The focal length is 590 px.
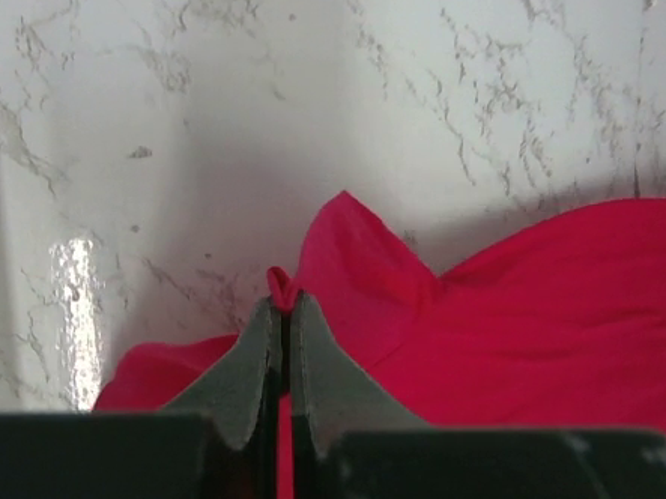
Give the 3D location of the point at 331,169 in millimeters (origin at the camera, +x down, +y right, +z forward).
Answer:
(-43, -1, 316)

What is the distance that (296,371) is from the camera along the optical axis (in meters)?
0.096

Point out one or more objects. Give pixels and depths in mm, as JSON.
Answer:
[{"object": "red t-shirt", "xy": [587, 320], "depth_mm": 334}]

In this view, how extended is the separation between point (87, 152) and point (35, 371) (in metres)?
0.115

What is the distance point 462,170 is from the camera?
0.338 m

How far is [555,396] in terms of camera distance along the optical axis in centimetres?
33.7

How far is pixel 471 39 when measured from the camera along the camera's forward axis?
0.327 m

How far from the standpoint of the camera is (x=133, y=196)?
0.289m

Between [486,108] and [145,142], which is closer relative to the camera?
[145,142]

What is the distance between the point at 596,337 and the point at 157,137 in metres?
0.259

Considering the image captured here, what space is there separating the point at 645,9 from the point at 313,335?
347mm

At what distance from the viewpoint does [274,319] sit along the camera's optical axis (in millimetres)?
120

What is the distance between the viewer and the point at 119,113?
0.281 m

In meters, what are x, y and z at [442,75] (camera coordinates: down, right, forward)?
(-0.096, 0.060, 0.326)

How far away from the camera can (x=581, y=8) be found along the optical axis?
1.123 feet

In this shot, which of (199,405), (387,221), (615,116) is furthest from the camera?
(615,116)

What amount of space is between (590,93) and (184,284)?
25.9 centimetres

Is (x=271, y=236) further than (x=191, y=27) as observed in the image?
Yes
